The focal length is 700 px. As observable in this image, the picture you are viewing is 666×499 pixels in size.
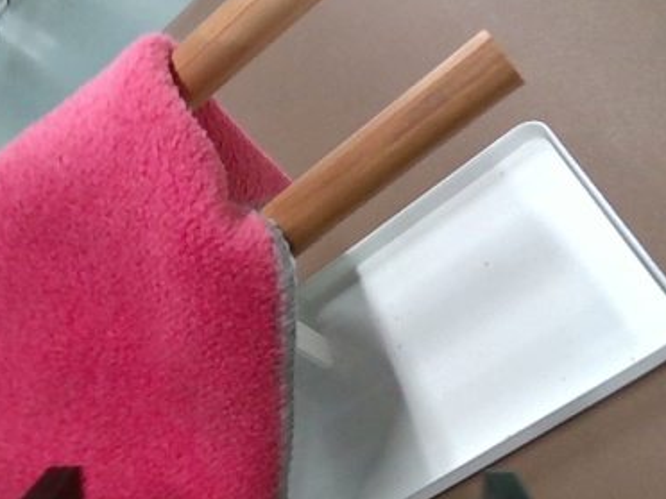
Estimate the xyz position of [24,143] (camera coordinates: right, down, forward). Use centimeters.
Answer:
(-7.9, -2.7, 17.5)

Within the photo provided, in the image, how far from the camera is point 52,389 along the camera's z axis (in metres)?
0.177

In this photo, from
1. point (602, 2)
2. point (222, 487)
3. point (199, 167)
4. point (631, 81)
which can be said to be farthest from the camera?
point (602, 2)

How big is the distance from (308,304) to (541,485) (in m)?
0.127

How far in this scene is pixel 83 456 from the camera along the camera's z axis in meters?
0.176

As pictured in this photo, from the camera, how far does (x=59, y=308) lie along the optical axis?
0.174 m

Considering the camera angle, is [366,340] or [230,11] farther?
[366,340]

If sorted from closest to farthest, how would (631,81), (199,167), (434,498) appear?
(199,167) < (434,498) < (631,81)

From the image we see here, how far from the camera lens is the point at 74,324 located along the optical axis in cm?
17.4

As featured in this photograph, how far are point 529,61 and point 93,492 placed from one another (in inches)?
8.95

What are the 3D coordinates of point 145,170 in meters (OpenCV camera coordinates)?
(-0.041, -0.017, 0.151)

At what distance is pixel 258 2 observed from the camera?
0.540 ft

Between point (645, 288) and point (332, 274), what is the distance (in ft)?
0.416

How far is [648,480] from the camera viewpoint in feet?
0.603

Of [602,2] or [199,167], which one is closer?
[199,167]

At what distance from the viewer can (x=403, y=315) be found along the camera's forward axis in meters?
0.262

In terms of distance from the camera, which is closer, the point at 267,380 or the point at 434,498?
the point at 267,380

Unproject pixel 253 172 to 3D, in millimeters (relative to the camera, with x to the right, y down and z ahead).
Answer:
(-25, -24, 217)

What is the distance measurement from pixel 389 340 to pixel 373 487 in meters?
0.053

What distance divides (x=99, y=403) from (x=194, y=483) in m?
0.031

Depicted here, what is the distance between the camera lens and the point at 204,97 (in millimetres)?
178

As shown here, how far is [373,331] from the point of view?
268 millimetres
